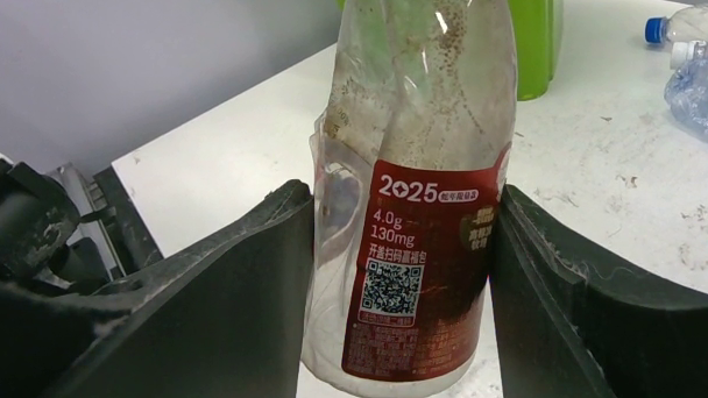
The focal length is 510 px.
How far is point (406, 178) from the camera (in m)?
0.110
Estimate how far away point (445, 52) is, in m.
0.110
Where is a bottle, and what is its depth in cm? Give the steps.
Position in the image: (412, 137)
Opposite edges: (328, 105), (511, 137)
Size in pixels = sqrt((511 - 328)^2 + (137 - 105)^2) = 186 px
Actual size ≈ 4.4 cm
Depth = focal length * actual size / size in pixels = 510 * 4.4 / 186 = 12.1 cm
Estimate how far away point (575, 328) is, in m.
0.072
